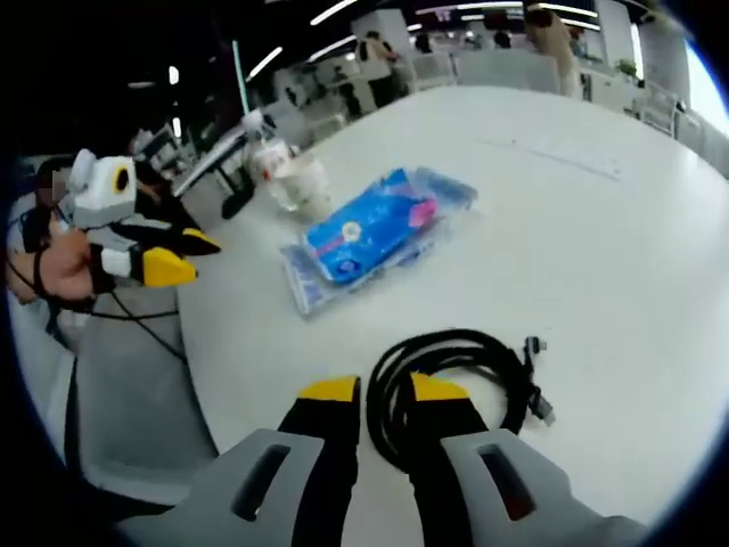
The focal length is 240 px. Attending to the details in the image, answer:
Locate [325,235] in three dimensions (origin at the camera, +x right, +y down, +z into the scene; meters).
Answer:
(-0.049, -0.032, 0.233)

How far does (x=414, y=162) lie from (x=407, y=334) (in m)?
0.286

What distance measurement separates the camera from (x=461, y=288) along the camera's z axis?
191mm

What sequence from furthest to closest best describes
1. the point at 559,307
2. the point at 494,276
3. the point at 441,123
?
1. the point at 441,123
2. the point at 494,276
3. the point at 559,307

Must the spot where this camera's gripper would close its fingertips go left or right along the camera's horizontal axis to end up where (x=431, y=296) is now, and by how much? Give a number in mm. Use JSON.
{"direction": "right", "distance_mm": 35}

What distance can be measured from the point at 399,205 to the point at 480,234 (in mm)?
89

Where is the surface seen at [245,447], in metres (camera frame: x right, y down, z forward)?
(-0.038, 0.052, 0.048)

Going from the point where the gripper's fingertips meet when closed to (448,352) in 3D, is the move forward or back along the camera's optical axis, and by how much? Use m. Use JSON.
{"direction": "forward", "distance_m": 0.025}

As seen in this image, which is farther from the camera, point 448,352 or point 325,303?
point 325,303

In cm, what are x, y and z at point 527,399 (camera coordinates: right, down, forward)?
(9.1, 7.8, 10.6)

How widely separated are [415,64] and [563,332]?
2.915m

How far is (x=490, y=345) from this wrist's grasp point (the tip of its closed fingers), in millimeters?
69

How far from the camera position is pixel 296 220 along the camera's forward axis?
353 millimetres

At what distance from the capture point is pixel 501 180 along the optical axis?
0.265 meters

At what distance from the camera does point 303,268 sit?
0.242m

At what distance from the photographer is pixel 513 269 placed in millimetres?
184

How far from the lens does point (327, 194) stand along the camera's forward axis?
31.9 cm

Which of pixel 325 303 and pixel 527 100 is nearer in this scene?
pixel 325 303

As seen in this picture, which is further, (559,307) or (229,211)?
(229,211)

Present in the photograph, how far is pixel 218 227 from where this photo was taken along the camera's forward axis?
48.8 centimetres

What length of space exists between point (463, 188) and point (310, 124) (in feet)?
6.006

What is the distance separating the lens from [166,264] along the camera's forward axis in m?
0.133

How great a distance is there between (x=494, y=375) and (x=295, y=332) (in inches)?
6.92

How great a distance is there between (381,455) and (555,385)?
0.126 m

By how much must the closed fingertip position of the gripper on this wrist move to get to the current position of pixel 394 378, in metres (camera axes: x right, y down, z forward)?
(0.002, 0.021, 0.026)

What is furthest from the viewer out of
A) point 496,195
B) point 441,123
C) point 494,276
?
point 441,123

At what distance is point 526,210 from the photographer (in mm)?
221
